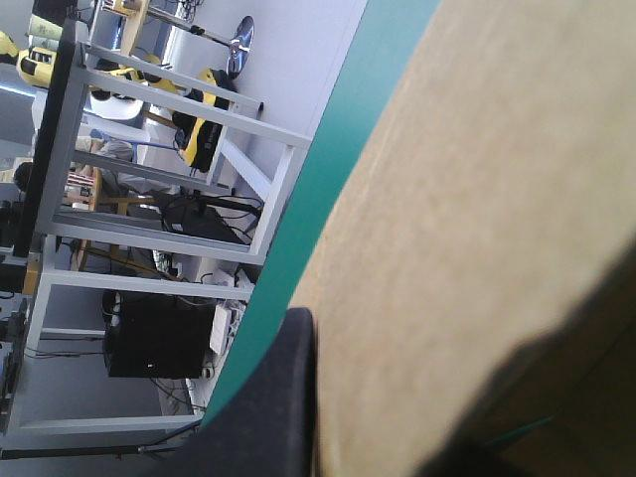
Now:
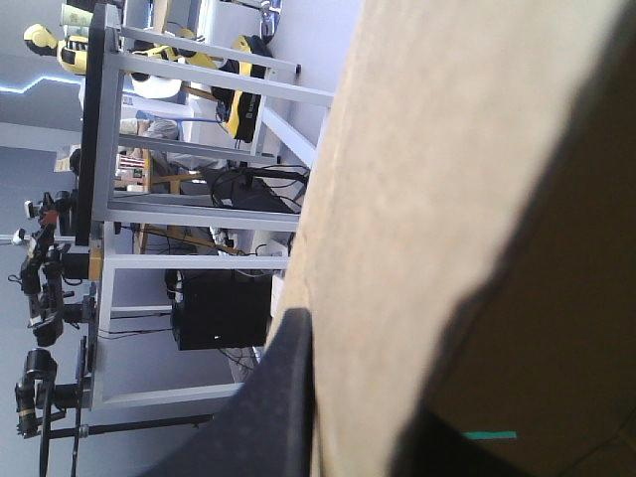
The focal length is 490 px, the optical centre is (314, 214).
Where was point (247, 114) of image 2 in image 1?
[206, 144]
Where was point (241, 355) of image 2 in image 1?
[174, 387]
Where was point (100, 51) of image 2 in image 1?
[68, 64]
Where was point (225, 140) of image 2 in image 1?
[180, 167]
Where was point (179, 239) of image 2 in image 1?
[121, 262]
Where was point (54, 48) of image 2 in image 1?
[14, 56]
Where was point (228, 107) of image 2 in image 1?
[187, 135]
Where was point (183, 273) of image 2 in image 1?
[122, 295]
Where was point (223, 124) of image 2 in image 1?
[179, 152]
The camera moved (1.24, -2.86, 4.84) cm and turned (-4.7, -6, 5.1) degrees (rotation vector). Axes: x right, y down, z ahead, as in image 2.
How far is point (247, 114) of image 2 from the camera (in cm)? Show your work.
Same point in image 1: (206, 144)
Lens distortion: small
Without the rotation = (206, 144) rotated by (4.7, 6, -5.1) degrees = (250, 112)
Shift in x = 250 - 247 = 3 px, too small to triangulate
Depth by eye ≈ 330.5 cm
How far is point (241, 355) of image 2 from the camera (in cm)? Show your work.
Same point in image 1: (174, 387)
Lens distortion: small
Without the rotation = (174, 387) rotated by (4.7, 6, -5.1) degrees = (244, 349)
Shift in y = 349 - 355 = -6 px, too small to triangulate
Depth by eye ≈ 283.2 cm
